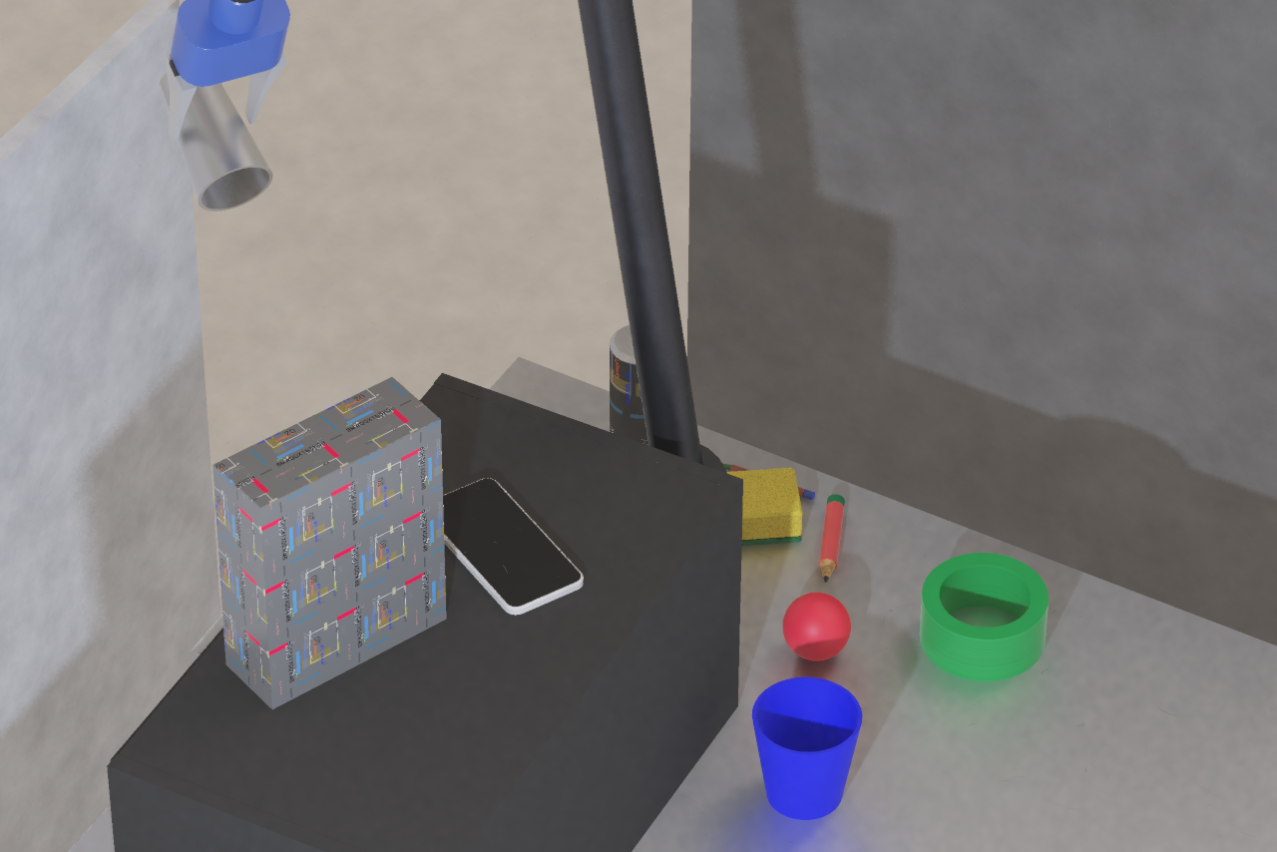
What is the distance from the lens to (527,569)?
402.3cm

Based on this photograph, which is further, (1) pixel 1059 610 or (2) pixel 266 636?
(1) pixel 1059 610

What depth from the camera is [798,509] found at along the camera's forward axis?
439.9 centimetres

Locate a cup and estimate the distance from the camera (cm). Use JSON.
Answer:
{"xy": [219, 151], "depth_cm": 427.7}

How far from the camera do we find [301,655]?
390.4 centimetres

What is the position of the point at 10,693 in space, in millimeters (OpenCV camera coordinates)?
(-571, 243, 4730)

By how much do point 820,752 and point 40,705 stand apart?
3.197 feet

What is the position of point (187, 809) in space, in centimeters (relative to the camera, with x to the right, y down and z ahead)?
(-33.4, 28.4, 385.6)

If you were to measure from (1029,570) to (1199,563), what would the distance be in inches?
19.86

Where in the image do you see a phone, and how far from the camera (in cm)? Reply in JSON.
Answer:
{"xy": [506, 548], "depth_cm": 404.1}

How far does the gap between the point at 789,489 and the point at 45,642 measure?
76.5cm

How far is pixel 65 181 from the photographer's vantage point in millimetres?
4499

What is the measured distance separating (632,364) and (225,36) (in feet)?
1.571

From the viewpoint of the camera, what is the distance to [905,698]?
4.277 m

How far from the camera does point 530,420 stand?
416.6 cm

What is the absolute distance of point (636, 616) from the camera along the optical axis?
399.6 centimetres

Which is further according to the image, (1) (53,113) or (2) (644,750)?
(1) (53,113)

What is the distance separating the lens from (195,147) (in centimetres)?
428.8
